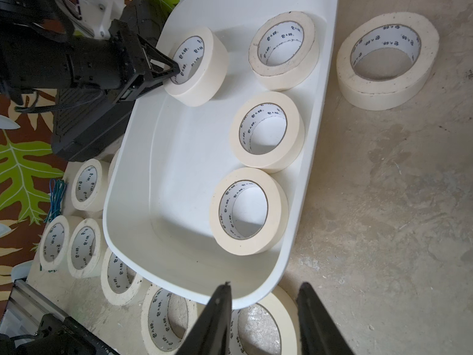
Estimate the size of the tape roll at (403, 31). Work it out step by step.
Actual size ≈ 12.2 cm
Edges: (384, 14), (392, 107)
Size in pixels = √((392 − 384)² + (107 − 14)²) = 93 px
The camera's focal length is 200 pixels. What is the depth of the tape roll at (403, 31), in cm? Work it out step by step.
Depth = focal length × actual size / size in pixels = 200 × 12.2 / 93 = 26.2 cm
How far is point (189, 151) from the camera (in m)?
0.409
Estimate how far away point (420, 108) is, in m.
0.268
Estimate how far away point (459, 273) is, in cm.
21.7
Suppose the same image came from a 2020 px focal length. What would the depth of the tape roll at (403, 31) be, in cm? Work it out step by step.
Depth = focal length × actual size / size in pixels = 2020 × 12.2 / 93 = 265.0 cm
